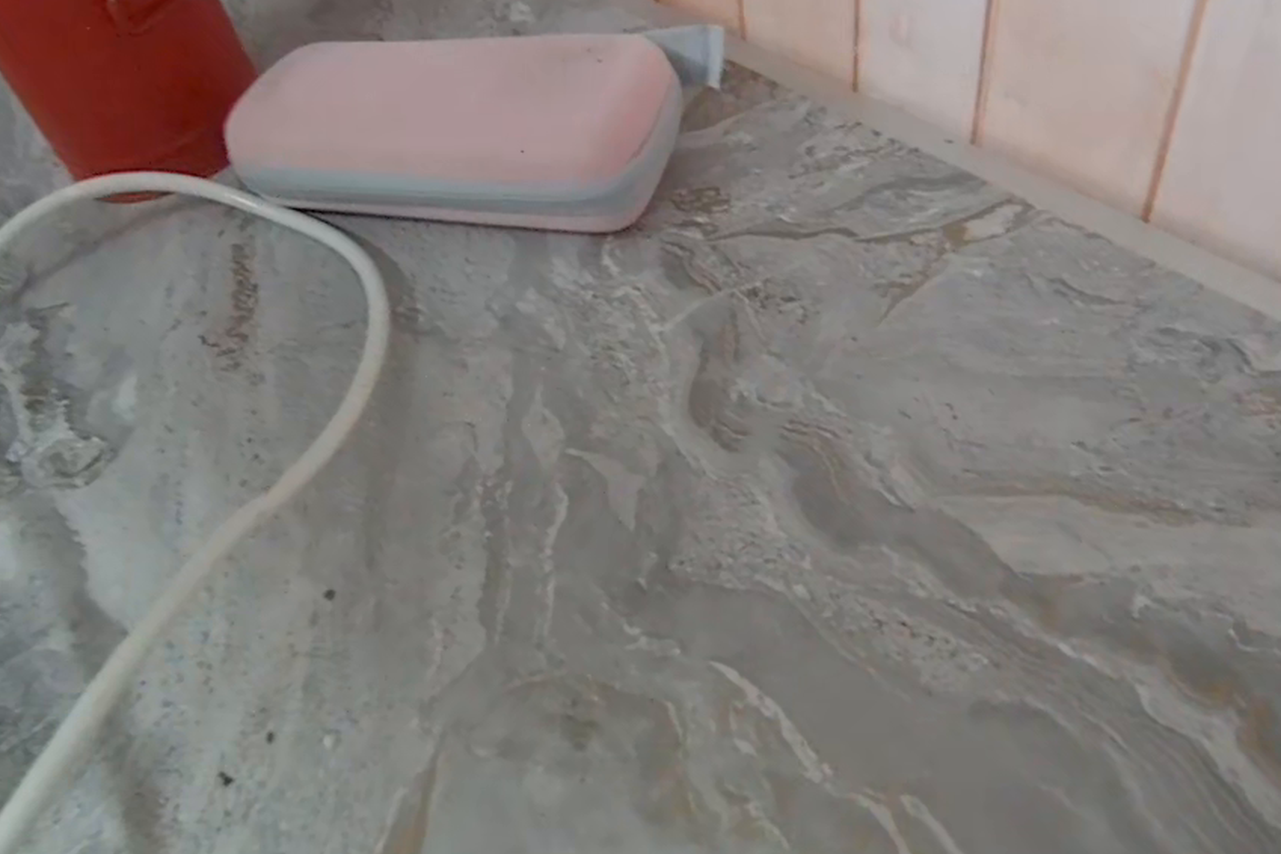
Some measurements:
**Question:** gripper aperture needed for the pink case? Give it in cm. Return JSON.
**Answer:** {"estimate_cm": 7.0}

